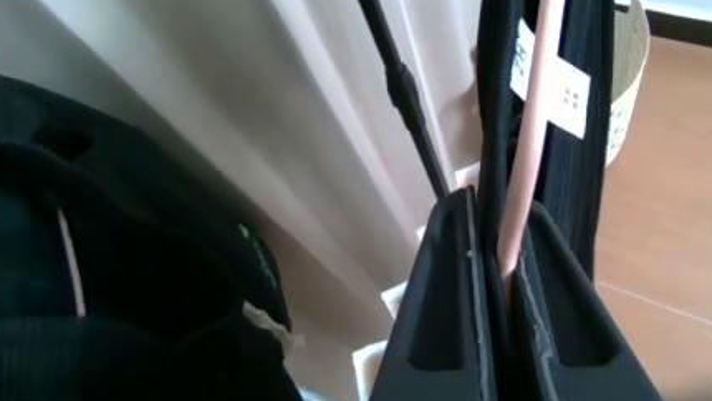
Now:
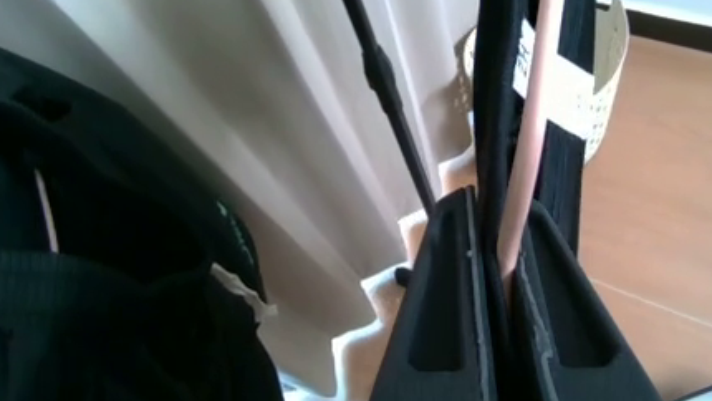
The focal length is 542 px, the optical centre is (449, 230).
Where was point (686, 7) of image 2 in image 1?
[706, 5]
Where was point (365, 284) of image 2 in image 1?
[385, 295]
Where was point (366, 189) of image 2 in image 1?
[385, 201]
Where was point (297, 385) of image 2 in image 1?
[319, 400]
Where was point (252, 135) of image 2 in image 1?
[271, 152]
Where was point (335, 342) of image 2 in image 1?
[356, 355]
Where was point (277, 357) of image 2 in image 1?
[299, 377]
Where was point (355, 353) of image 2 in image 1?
[375, 366]
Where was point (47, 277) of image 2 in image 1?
[69, 340]
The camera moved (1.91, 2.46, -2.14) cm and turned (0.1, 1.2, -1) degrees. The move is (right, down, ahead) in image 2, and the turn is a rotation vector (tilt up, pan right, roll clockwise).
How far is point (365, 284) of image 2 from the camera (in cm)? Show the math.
In image 1: (385, 295)
Lens distortion: small
With the camera's turn undone = (385, 295) rotated by (-0.1, -1.2, 1) degrees = (372, 295)
Disparity in y = 295 - 284 = 11 px
Pixels from centre = 295 - 230 = 65 px
Depth = (focal length * move down - pixels from centre * move ahead) / disparity = (542 * 2.46 - 65 * (-2.14)) / 11 = (1333.32 - (-139.1)) / 11 = 1472.42 / 11 = 133.9 cm
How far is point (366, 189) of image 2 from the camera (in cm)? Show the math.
In image 1: (385, 201)
Lens distortion: small
With the camera's turn undone = (385, 201) rotated by (-0.1, -1.2, 1) degrees = (374, 201)
Disparity in y = 201 - 189 = 12 px
Pixels from centre = 201 - 230 = -29 px
Depth = (focal length * move down - pixels from centre * move ahead) / disparity = (542 * 2.46 - (-29) * (-2.14)) / 12 = (1333.32 - 62.06) / 12 = 1271.26 / 12 = 105.9 cm
